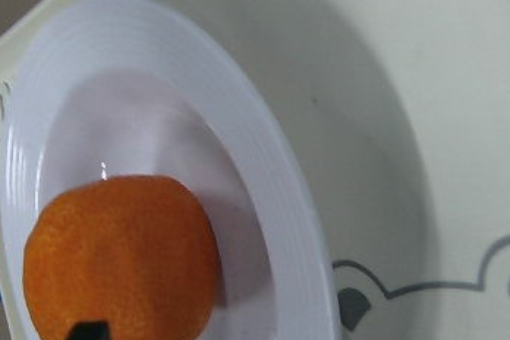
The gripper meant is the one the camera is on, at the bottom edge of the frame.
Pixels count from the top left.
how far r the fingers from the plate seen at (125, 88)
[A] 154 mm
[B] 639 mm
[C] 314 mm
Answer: A
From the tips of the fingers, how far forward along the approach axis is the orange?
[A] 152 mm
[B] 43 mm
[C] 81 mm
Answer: C
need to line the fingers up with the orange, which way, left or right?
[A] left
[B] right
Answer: A
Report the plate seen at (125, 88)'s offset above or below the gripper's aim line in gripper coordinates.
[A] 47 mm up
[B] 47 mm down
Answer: A
